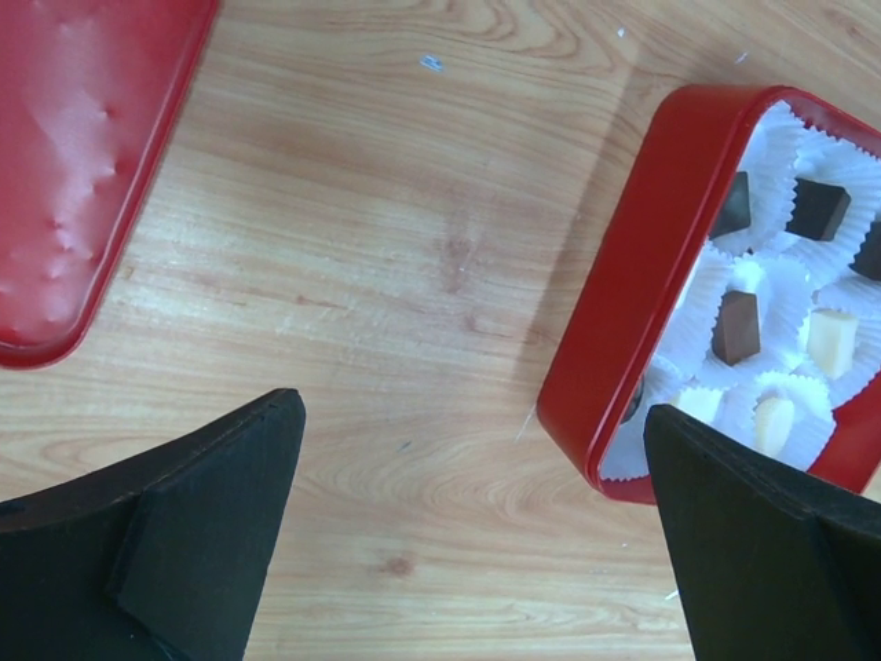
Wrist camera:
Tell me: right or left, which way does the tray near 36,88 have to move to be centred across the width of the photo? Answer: Right.
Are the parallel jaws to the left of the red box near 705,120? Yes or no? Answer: Yes.
